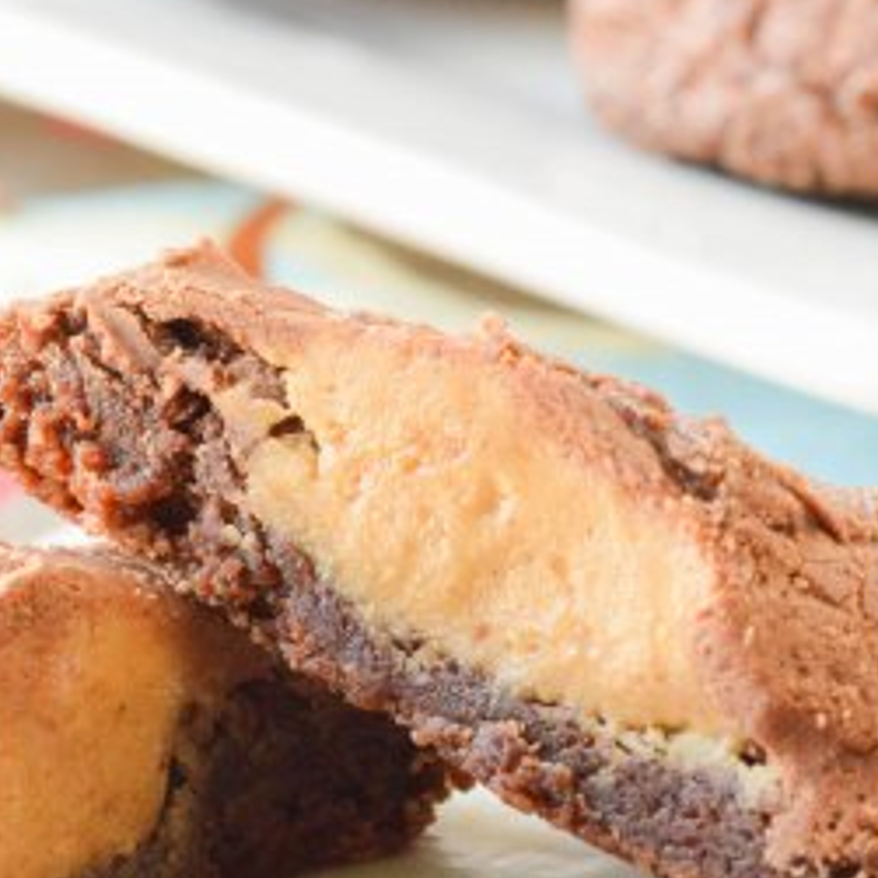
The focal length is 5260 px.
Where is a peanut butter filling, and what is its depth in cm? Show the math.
Location: (480, 529)
Edge pixels: (225, 397), (732, 729)
Size in pixels = sqrt((732 - 225)^2 + (729 - 397)^2) = 606 px
Real size: about 3.6 cm
Depth = focal length * real size / size in pixels = 5260 * 3.6 / 606 = 31.2 cm
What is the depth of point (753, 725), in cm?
30.7
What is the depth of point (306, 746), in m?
0.33
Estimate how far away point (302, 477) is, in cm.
31.8
